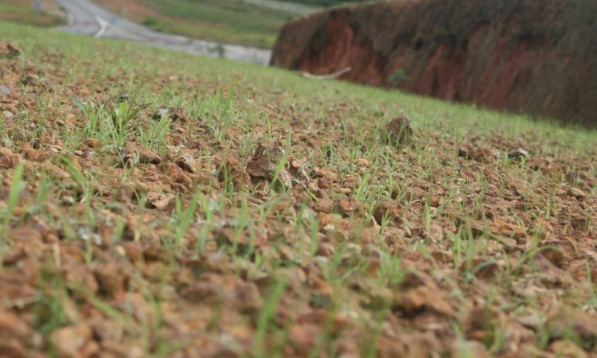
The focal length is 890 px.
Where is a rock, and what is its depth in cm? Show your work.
Position in the image: (268, 164)
Endpoints: (253, 152), (291, 183)
Span in pixels = √((291 − 253)² + (183 − 152)²) = 49 px
Real span ≈ 6.0 cm
Distance = focal length × real span ÷ span in pixels = 890 × 6.0 ÷ 49 = 109.0 cm
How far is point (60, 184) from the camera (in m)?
0.926
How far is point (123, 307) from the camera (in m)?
0.727
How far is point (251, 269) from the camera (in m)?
0.809
